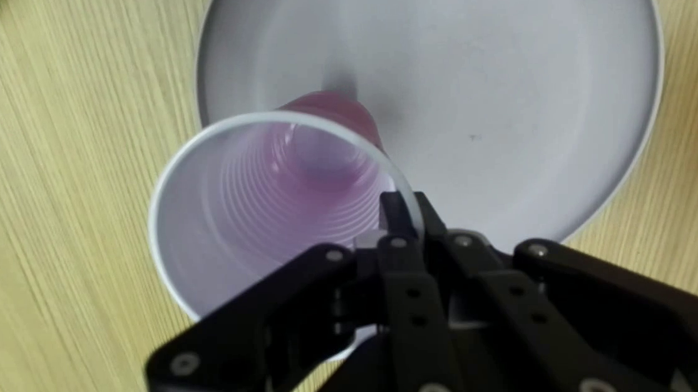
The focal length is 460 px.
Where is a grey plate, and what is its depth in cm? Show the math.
Pixel: (512, 78)
Endpoints: (198, 101), (657, 101)
Size in pixels = 657 − 198 = 459 px
True size ≈ 26.9 cm
Depth = focal length × true size / size in pixels = 460 × 26.9 / 459 = 27.0 cm
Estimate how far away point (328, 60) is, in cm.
27.7
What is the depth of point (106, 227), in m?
0.36
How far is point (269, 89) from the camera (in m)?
0.29
